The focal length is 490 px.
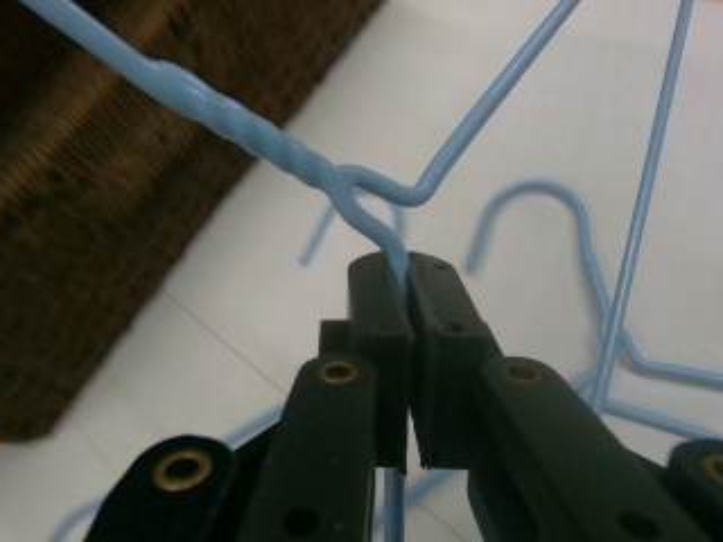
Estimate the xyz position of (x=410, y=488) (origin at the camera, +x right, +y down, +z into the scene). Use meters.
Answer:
(0.021, 0.097, 0.218)

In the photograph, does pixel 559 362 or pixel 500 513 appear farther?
pixel 559 362

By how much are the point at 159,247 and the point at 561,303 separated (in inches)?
8.74

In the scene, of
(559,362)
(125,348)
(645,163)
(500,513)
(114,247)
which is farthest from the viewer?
(125,348)

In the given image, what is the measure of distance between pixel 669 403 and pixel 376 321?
17.6 centimetres

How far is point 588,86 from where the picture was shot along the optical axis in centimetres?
26.6

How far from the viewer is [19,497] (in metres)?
0.276

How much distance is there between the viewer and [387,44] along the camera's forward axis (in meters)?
0.322

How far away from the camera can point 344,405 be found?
0.064 meters

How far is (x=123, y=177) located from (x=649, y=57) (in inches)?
11.07

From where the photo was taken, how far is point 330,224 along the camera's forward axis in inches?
11.13

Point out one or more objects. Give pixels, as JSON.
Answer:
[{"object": "blue wire hanger", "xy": [398, 193]}]

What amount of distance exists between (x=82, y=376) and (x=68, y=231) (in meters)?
0.098

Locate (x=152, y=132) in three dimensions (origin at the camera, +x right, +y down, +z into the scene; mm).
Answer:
(-106, -70, 246)

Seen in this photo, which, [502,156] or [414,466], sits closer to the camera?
[414,466]

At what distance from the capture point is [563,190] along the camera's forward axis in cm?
24.7

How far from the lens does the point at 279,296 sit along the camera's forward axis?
27.6cm

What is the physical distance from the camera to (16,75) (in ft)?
1.321
